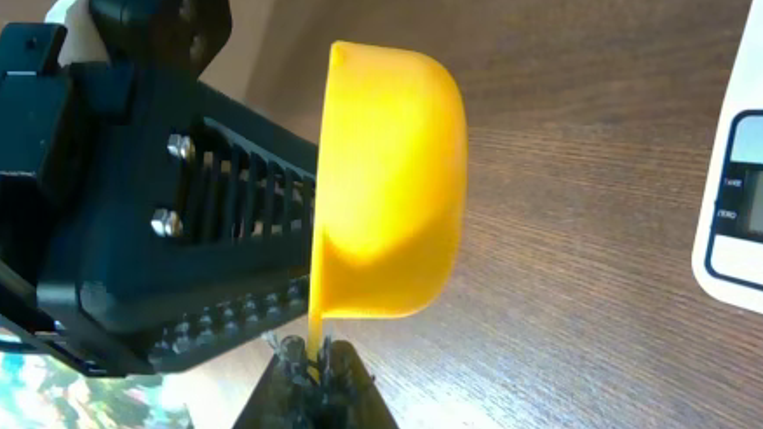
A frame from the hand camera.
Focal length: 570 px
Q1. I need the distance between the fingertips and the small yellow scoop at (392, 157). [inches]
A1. 1.6

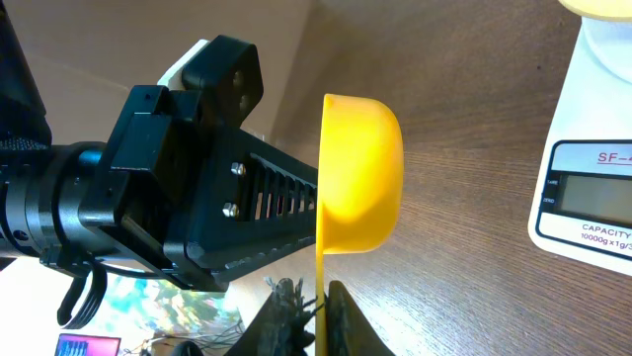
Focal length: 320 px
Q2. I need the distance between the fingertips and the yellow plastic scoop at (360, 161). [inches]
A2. 1.8

